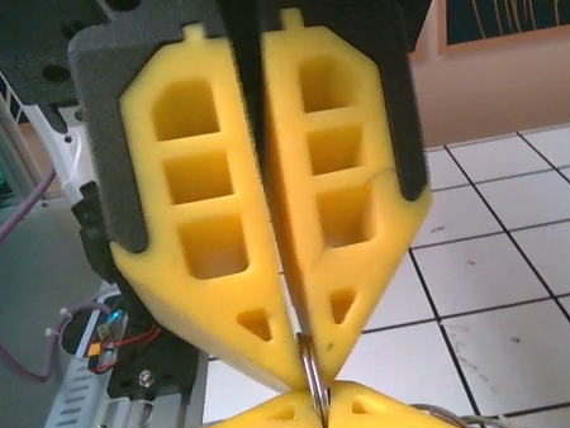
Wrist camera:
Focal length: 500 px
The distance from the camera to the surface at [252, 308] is 82 mm.
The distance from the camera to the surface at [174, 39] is 86 mm.
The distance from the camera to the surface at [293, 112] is 87 mm.
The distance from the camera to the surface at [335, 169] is 94 mm.
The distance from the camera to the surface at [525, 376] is 351 mm.
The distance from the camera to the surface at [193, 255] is 87 mm.
